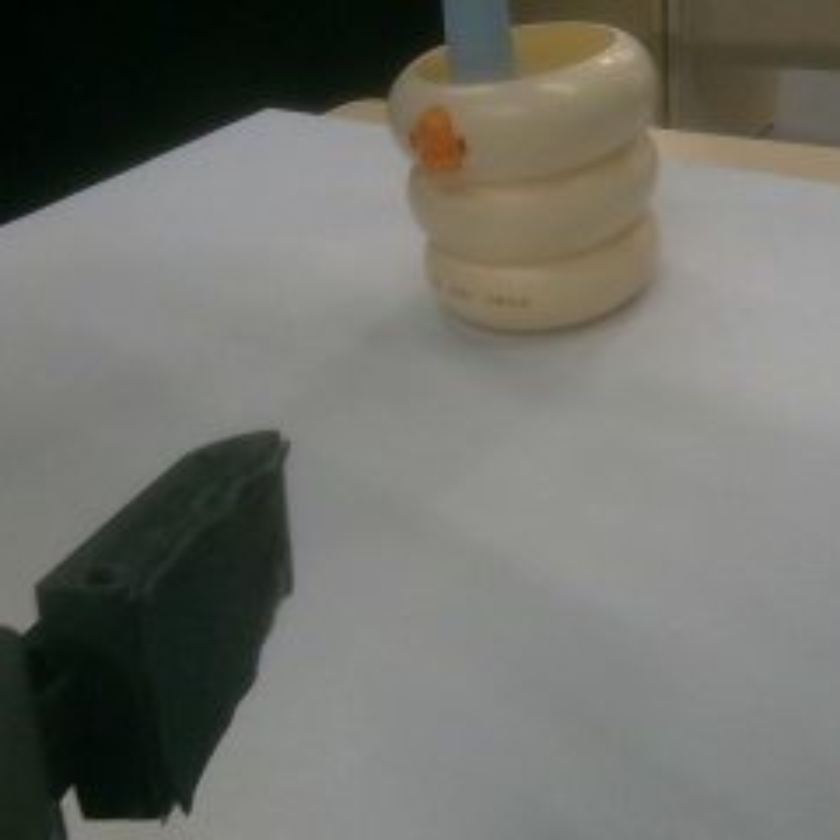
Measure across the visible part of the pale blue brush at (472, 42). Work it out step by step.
Physical size ≈ 2.5 cm
Edges: (446, 42), (512, 42)
Size in pixels = 512 − 446 = 66 px
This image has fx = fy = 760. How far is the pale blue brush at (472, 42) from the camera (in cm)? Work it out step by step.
Depth = focal length × physical size ÷ size in pixels = 760 × 2.5 ÷ 66 = 28.8 cm
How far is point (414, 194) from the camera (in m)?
0.31
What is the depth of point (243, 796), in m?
0.18
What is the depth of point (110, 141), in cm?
66.8
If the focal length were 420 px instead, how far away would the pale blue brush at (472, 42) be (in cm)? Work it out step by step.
Depth = focal length × physical size ÷ size in pixels = 420 × 2.5 ÷ 66 = 15.9 cm
